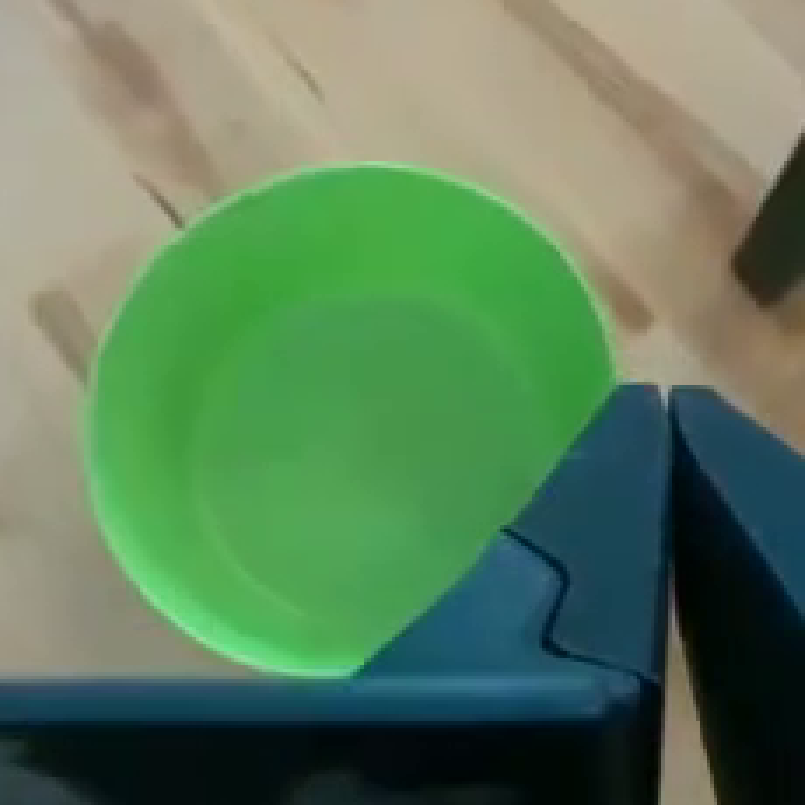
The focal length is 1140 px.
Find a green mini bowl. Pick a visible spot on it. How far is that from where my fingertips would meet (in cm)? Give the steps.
Where the fingertips would meet: pixel (689, 448), depth: about 10.9 cm
Green mini bowl: pixel (358, 376), depth: about 30.3 cm
Forward = object depth - fingertip depth = 30.3 - 10.9 = 19.4 cm
Right of the fingertips: about -6.9 cm
Down from the fingertips: about 1.4 cm
Distance = sqrt(forward^2 + right^2 + down^2) = sqrt(19.4^2 + (-6.9)^2 + 1.4^2) = 20.6 cm
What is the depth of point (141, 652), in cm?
27.3
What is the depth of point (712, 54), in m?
0.354
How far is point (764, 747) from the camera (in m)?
0.074
